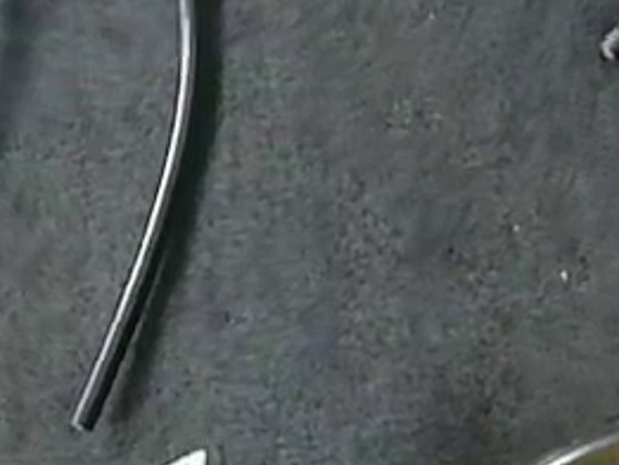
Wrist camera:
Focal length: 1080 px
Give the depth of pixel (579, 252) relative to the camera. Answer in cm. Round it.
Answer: Measured from the camera, pixel (579, 252) is 15 cm away.
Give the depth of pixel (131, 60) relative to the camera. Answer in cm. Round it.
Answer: Measured from the camera, pixel (131, 60) is 18 cm away.
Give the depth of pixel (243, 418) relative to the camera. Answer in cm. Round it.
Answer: Measured from the camera, pixel (243, 418) is 16 cm away.
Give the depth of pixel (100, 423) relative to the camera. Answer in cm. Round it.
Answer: Measured from the camera, pixel (100, 423) is 17 cm away.
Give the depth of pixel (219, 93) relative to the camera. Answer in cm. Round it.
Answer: Measured from the camera, pixel (219, 93) is 17 cm away.
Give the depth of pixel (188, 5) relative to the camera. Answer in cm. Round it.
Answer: Measured from the camera, pixel (188, 5) is 18 cm away.
